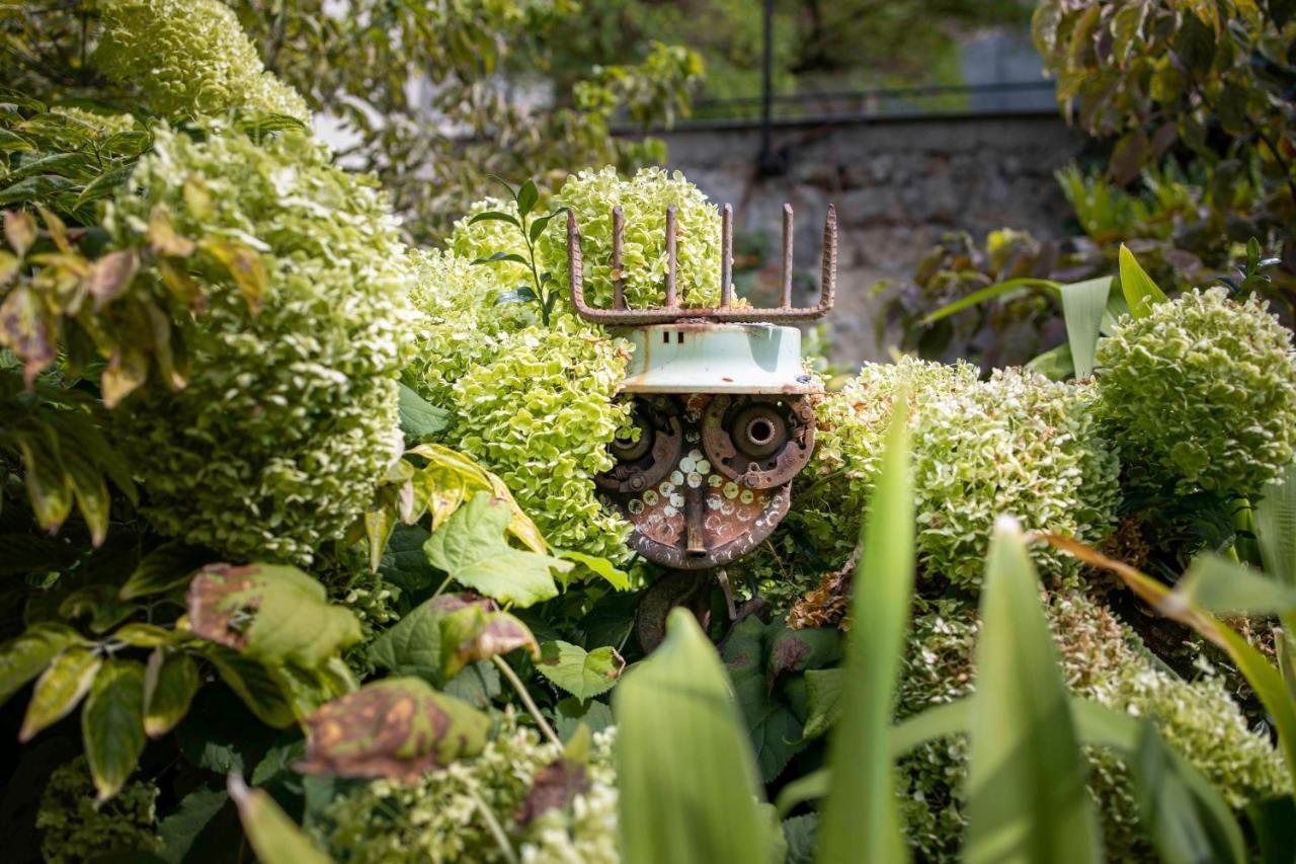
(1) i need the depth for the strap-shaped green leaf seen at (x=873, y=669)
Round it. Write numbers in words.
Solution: Thirty-two inches.
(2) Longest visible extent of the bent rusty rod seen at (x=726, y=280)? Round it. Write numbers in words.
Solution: Nine inches.
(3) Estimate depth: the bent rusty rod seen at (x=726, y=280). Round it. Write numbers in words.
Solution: Forty-seven inches.
